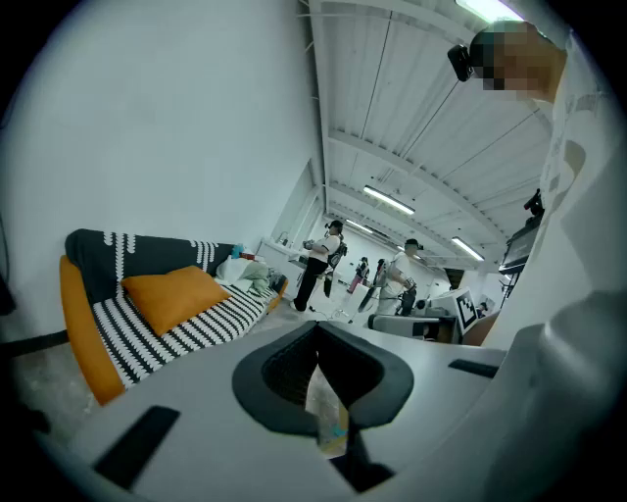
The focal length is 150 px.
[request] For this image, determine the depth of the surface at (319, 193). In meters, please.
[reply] I'd estimate 4.47 m.
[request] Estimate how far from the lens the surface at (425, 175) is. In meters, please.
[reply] The depth is 1.91 m.
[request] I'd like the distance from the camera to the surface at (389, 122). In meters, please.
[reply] About 1.53 m.
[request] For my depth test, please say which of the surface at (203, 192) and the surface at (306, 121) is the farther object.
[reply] The surface at (306, 121) is deeper.
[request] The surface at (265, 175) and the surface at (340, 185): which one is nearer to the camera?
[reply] The surface at (265, 175) is closer.
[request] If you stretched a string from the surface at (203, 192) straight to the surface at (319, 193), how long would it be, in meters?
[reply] I'd say 3.94 m.
